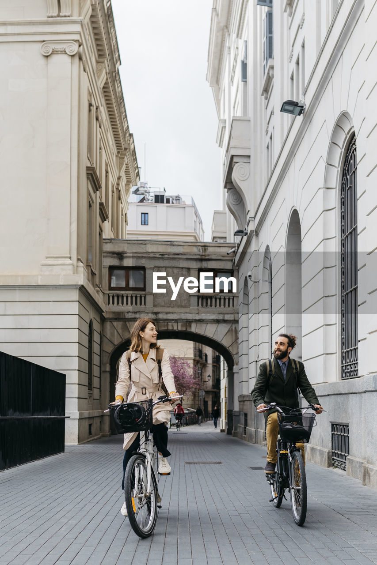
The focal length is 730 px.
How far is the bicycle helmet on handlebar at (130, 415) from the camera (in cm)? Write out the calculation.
Edges: (114, 413), (145, 413)
True size ≈ 27.8 cm
Apparent size = 145 - 114 = 31 px
Distance from the camera = focal length · true size / apparent size = 730 · 27.8 / 31 = 654.6 cm
